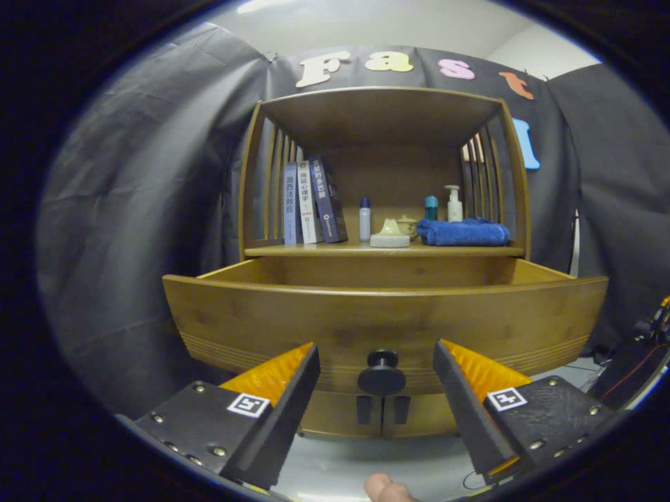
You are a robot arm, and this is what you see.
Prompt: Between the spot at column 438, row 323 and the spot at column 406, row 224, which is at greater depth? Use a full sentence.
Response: Comparing the spot at column 406, row 224 and the spot at column 438, row 323, the more distant object is the spot at column 406, row 224.

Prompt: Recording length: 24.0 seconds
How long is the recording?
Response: 24.0 seconds

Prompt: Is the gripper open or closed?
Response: The gripper is open, with a wide gap between its jaws.

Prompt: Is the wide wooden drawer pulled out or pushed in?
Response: The wide wooden drawer is pulled out.

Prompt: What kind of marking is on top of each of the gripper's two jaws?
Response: Each jaw has a square black-and-white marker on it.

